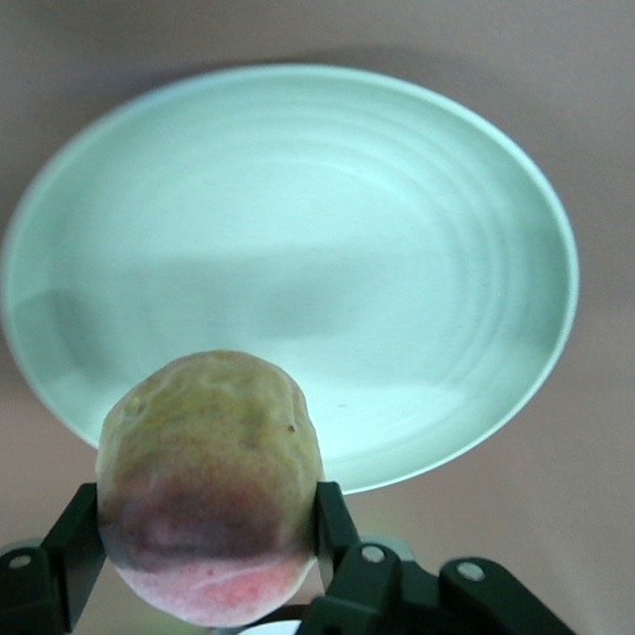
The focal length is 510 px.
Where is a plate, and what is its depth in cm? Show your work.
Position in the image: (347, 265)
Edges: (13, 218), (571, 322)
Size in pixels = sqrt((571 - 13)**2 + (322 - 218)**2) = 568 px
True size ~ 20.8 cm
Depth = focal length * true size / size in pixels = 510 * 20.8 / 568 = 18.7 cm
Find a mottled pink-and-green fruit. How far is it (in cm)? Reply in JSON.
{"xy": [211, 523], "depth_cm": 12.6}
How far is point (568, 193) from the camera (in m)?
0.184
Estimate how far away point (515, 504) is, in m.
0.319
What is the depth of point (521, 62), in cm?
15.7
